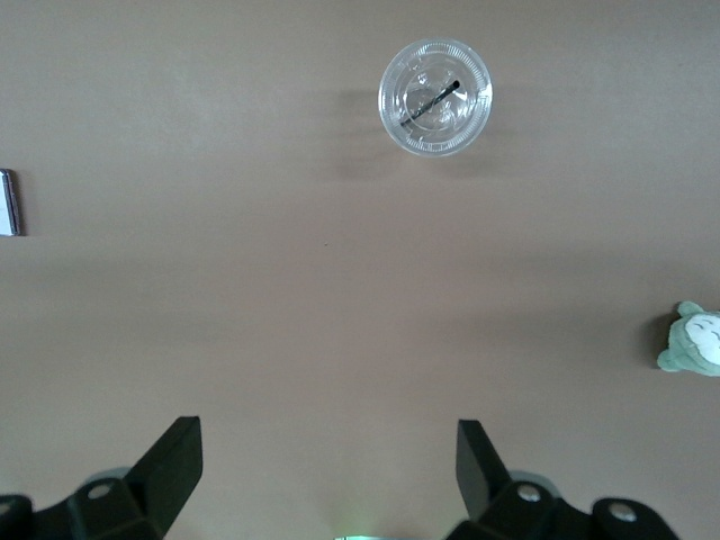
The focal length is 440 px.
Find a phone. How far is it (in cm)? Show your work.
Pixel: (9, 201)
Opposite edges: (10, 170), (10, 236)
Size in pixels = 236 - 170 = 66 px
Real size ≈ 8.6 cm
Distance from the camera = focal length · real size / size in pixels = 440 · 8.6 / 66 = 57.3 cm
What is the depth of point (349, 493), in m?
0.660
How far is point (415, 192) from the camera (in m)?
0.539
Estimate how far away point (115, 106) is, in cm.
53.2
